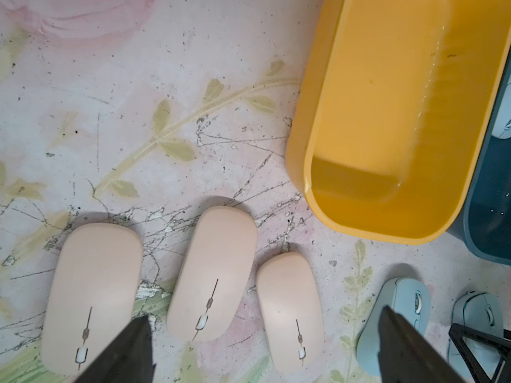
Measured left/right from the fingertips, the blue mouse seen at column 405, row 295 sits 14.4 cm right.
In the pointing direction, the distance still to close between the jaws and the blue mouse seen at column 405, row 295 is 16.8 cm.
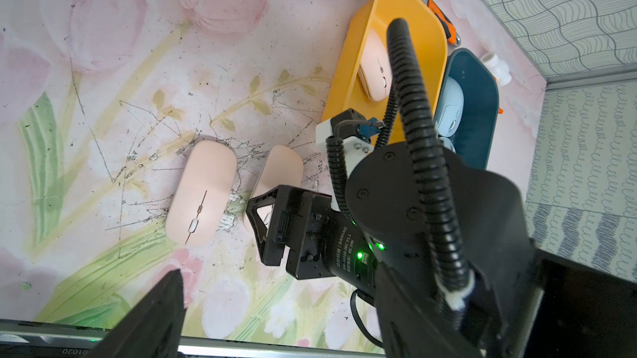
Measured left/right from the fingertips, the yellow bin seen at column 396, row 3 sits 17.1 cm right.
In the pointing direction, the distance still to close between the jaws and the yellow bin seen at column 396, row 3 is 35.6 cm.
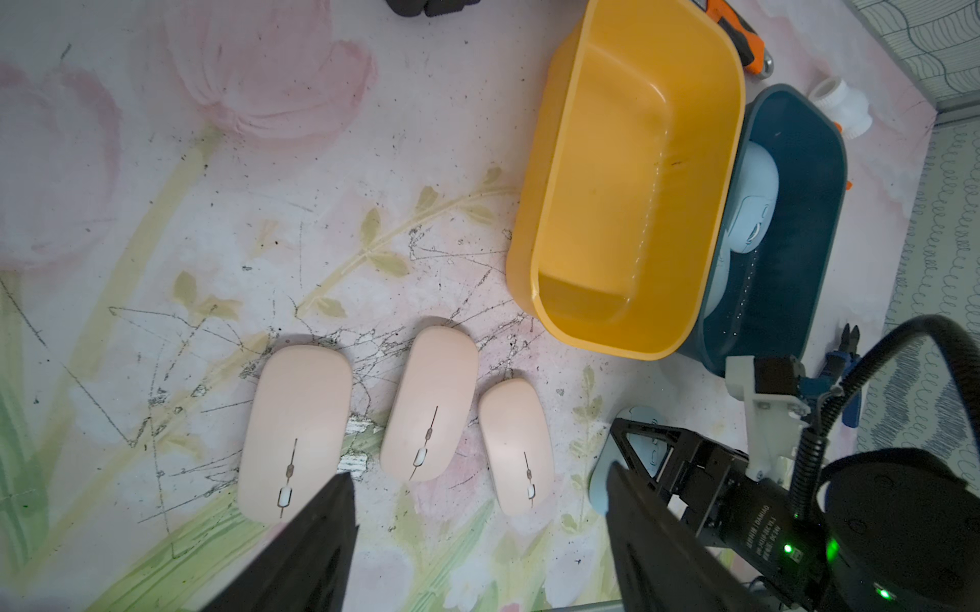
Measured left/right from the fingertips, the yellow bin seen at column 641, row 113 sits 14.5 cm right.
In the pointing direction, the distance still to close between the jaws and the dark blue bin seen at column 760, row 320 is 26.4 cm.
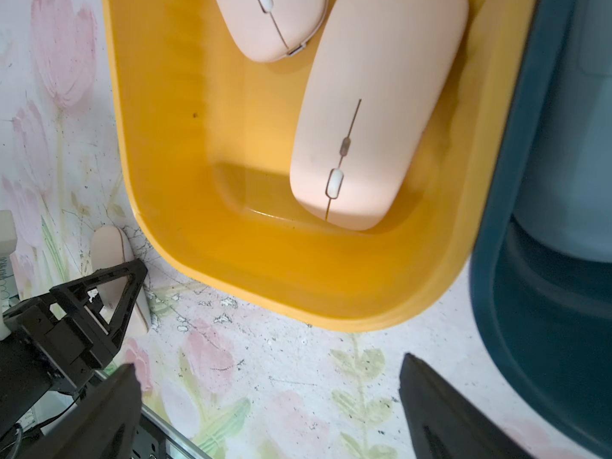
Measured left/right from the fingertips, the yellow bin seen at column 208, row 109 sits 4.1 cm left.
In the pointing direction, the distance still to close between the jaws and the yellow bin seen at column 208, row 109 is 13.7 cm.
